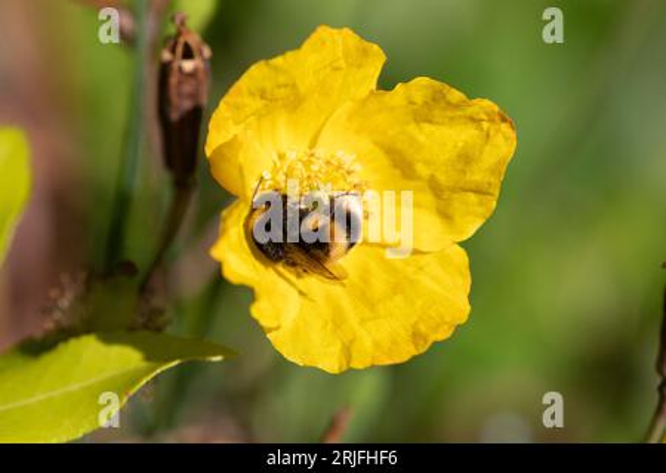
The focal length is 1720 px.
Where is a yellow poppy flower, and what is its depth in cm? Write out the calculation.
Position in the image: (348, 154)
Edges: (327, 27), (387, 364)
Span in pixels = √((387 − 327)² + (364 − 27)²) = 342 px
Actual span ≈ 4.5 cm
Depth = focal length × actual span / span in pixels = 1720 × 4.5 / 342 = 22.6 cm
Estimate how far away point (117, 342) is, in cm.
21.9
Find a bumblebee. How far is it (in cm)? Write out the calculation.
Position in the image: (305, 220)
Edges: (246, 228), (360, 234)
Span in pixels = √((360 − 246)² + (234 − 228)²) = 114 px
Actual span ≈ 1.5 cm
Depth = focal length × actual span / span in pixels = 1720 × 1.5 / 114 = 22.6 cm
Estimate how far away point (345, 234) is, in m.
0.22
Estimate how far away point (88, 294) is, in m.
0.23
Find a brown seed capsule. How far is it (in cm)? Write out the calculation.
Position in the image: (182, 99)
Edges: (179, 186), (184, 15)
Span in pixels = √((184 − 179)² + (186 − 15)²) = 171 px
Actual span ≈ 2.2 cm
Depth = focal length × actual span / span in pixels = 1720 × 2.2 / 171 = 22.1 cm
